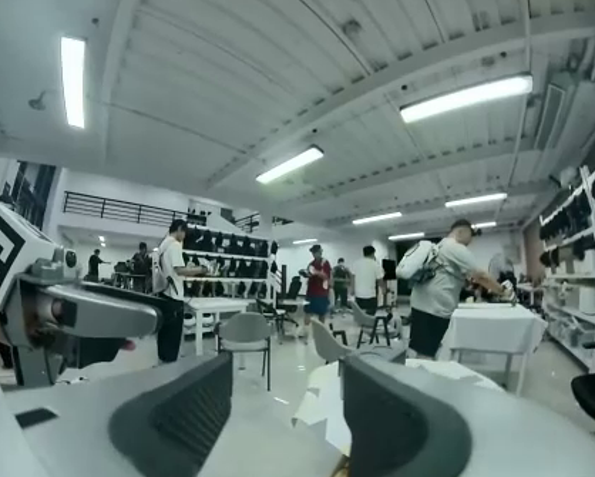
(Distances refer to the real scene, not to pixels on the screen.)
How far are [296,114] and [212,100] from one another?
97.8 cm

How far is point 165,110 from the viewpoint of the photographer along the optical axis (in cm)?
210.8

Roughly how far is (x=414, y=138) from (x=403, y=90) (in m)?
0.977

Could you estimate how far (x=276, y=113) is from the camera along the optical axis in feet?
7.719

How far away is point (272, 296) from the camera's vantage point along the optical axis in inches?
173.59

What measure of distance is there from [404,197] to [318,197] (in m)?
2.073

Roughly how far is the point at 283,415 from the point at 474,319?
5.291 ft

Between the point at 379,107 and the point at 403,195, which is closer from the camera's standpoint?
the point at 379,107

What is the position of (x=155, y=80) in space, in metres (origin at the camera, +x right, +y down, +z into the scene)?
(-1.417, -1.641, 1.667)

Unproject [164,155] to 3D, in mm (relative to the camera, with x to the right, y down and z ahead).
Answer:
(-2163, -1383, 3055)

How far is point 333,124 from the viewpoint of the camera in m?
2.565

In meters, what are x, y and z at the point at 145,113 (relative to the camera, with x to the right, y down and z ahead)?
(-1.827, -1.564, 2.083)

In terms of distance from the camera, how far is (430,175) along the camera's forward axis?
3663 millimetres

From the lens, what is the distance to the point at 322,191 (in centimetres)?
456.2

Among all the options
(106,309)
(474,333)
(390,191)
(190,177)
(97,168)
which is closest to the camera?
(106,309)

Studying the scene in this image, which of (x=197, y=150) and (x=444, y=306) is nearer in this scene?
(x=444, y=306)

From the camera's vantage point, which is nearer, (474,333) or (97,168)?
(474,333)

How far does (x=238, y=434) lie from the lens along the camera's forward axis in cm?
112.0

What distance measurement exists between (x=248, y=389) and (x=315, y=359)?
46.78 inches

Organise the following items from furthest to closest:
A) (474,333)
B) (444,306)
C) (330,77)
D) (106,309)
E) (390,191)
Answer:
(390,191) → (330,77) → (444,306) → (474,333) → (106,309)

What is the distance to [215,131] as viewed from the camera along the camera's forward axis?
102.85 inches

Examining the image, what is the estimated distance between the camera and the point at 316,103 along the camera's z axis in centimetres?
219.8

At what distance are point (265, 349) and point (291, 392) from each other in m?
0.507
